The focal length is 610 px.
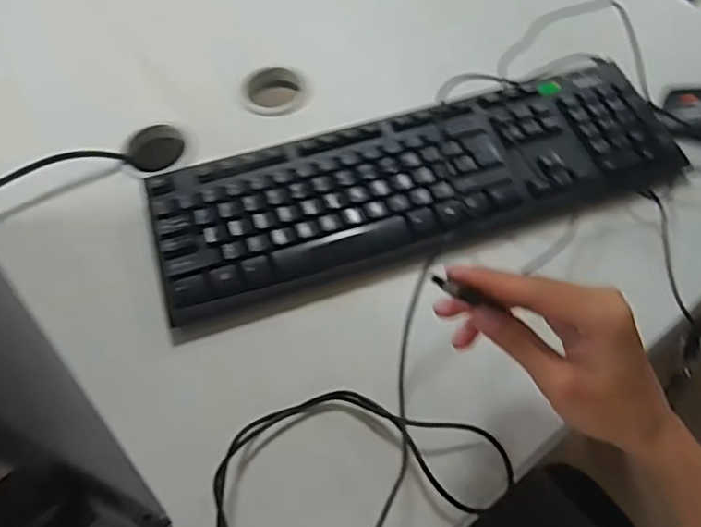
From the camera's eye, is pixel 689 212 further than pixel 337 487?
Yes

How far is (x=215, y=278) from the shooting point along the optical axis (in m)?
0.46

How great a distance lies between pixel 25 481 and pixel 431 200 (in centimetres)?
32.6

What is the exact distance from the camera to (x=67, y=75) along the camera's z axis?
799mm

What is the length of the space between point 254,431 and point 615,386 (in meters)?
0.23

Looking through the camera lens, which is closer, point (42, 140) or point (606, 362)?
point (606, 362)

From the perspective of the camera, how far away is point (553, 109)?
1.737 ft

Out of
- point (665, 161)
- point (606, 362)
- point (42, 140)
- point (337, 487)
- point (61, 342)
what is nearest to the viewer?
point (606, 362)

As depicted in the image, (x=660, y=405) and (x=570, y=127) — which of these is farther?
(x=570, y=127)

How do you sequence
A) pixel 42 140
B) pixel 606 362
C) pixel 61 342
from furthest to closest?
pixel 42 140 → pixel 61 342 → pixel 606 362

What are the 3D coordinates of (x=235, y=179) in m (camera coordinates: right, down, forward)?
(-0.092, -0.068, 0.502)

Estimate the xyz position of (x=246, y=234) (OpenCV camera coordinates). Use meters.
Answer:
(-0.079, -0.023, 0.474)

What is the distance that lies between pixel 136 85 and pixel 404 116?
1.488 feet

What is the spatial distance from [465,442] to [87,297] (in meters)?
0.30

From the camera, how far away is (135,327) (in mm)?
467

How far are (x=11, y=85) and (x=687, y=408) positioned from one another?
4.189ft

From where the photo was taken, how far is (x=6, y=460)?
0.25m

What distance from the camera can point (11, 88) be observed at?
2.535 feet

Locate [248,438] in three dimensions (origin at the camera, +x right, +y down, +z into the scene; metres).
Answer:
(-0.065, 0.114, 0.410)

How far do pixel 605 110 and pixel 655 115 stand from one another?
1.81 inches

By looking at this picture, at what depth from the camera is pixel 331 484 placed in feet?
1.38

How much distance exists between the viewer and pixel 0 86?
76.7 cm

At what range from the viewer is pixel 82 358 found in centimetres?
45.8
